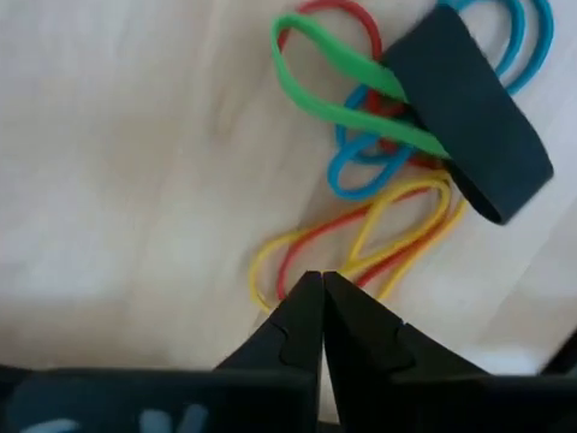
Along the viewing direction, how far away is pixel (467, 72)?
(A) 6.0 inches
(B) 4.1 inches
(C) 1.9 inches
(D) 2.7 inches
B
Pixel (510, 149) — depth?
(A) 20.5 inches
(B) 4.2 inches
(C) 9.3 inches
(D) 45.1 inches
B
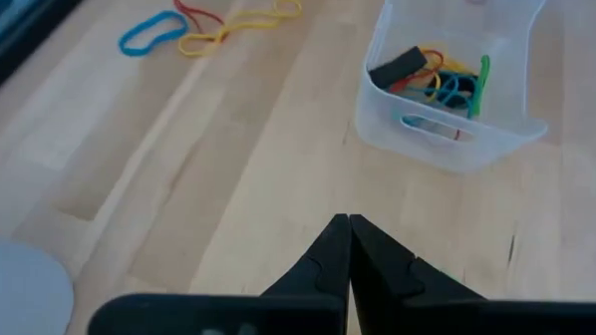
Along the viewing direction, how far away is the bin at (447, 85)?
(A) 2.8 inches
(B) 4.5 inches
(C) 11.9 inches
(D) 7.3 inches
C
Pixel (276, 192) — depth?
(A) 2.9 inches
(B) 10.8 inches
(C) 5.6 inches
B
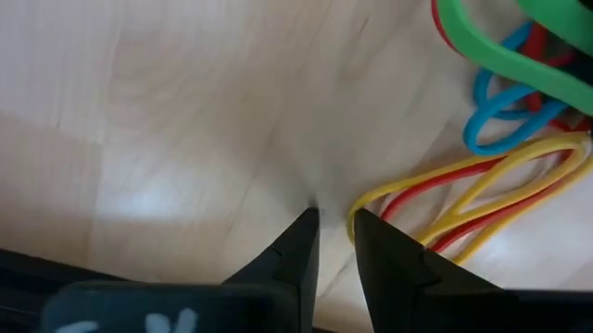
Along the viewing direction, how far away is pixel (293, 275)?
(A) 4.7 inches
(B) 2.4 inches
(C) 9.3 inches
B
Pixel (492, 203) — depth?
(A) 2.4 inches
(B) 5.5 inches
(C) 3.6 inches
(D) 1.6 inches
C
